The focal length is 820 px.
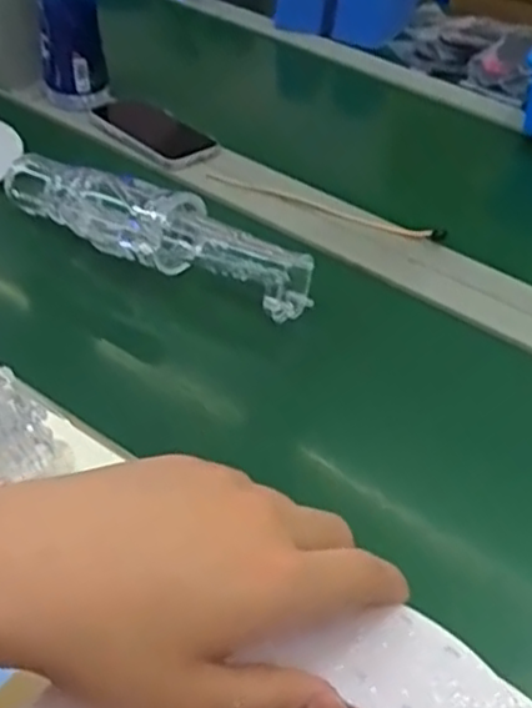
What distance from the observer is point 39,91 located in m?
0.989

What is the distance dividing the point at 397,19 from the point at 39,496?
1.124 m

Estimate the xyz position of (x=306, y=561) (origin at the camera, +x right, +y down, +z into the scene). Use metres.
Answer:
(0.014, 0.073, 0.284)

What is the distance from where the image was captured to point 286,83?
128.8 cm

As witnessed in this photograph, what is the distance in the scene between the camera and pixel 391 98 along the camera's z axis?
138.0cm

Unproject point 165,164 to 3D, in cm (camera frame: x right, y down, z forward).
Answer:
(-10.6, -20.2, 90.0)

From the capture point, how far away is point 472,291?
0.744m

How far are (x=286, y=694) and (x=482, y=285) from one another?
538mm

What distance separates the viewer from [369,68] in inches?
45.19

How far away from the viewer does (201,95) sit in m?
1.532

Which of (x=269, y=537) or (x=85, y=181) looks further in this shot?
(x=85, y=181)

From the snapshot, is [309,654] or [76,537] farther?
[309,654]

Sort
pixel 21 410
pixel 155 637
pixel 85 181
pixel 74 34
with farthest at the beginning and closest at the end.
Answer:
pixel 74 34 → pixel 85 181 → pixel 21 410 → pixel 155 637

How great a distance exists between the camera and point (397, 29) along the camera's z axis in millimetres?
1234

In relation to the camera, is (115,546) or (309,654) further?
(309,654)

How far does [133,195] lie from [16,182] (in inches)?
6.84

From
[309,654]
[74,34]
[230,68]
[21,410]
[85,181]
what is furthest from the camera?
[230,68]

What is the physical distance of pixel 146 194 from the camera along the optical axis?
0.716 m

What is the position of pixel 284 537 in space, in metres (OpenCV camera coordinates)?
(0.006, 0.064, 0.283)

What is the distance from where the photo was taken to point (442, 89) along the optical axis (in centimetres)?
107.4

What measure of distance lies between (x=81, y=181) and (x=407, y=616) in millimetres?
531

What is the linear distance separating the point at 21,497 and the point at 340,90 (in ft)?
3.661
